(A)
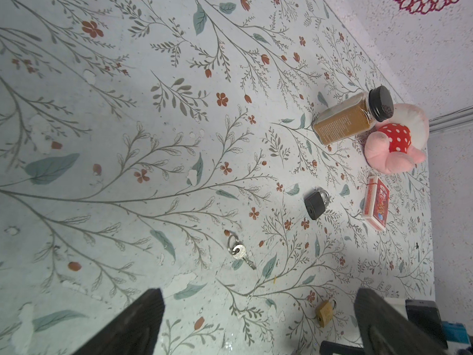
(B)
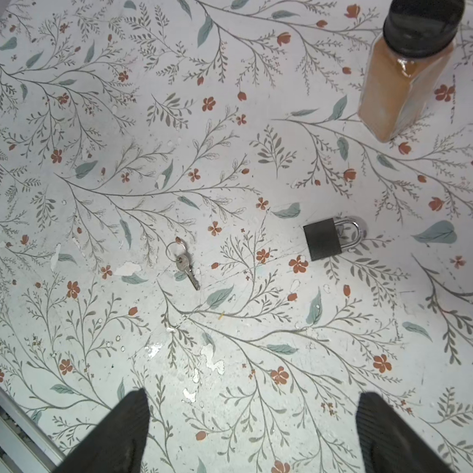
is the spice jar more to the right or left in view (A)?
right

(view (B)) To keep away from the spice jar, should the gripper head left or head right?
left

